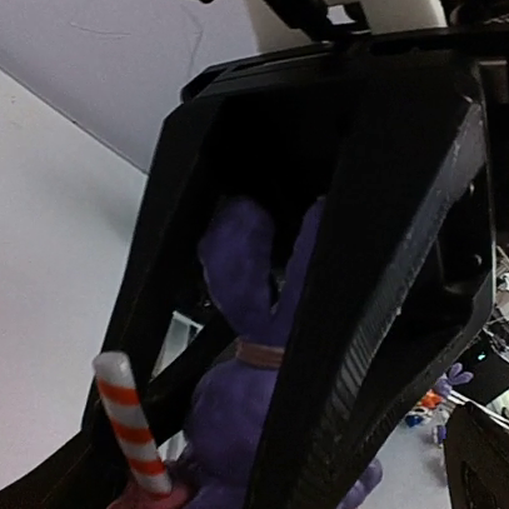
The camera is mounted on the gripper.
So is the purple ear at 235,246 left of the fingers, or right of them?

left

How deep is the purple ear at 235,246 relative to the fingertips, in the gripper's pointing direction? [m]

0.008m

